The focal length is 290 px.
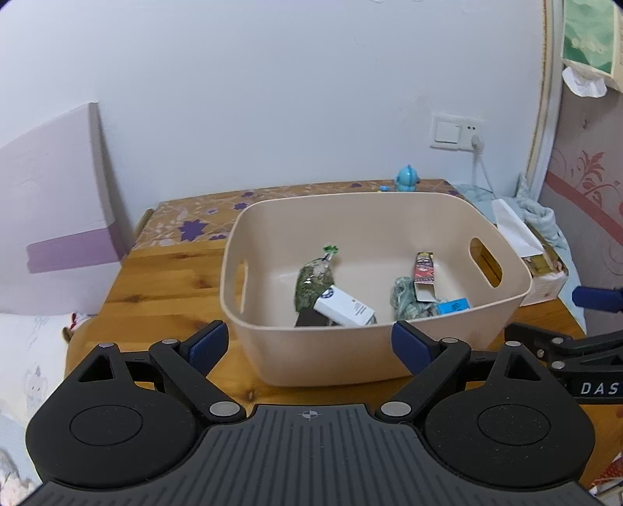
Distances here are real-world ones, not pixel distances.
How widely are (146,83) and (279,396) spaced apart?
637mm

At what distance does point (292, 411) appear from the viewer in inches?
2.41

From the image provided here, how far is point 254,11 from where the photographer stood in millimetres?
421

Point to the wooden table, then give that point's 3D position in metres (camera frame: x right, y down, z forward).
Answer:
(164, 284), at (-0.228, 0.044, 0.411)

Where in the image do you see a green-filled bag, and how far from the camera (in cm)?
(314, 282), 35.6 cm

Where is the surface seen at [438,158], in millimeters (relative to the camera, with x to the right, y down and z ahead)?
(329, -252, 672)

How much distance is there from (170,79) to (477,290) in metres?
0.68

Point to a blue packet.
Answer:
[454, 306]

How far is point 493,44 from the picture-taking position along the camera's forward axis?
1.572 ft

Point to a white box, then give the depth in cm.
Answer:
[345,308], 31.0 cm

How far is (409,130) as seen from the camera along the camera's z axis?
62.2 centimetres

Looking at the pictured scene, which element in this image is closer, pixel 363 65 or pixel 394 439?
pixel 394 439

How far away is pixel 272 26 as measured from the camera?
44.8cm

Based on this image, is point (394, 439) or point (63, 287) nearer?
point (394, 439)

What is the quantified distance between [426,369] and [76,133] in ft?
2.41

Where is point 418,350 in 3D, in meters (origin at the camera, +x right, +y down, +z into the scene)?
(0.044, 0.039, 0.110)

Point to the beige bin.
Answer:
[374, 350]

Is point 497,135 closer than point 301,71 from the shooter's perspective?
No

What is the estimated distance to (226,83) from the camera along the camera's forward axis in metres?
0.51

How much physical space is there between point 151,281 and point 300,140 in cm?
42.5

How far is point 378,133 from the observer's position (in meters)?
0.62

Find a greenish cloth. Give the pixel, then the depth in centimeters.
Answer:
(405,300), 30.7 centimeters

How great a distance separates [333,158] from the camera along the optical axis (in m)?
0.65
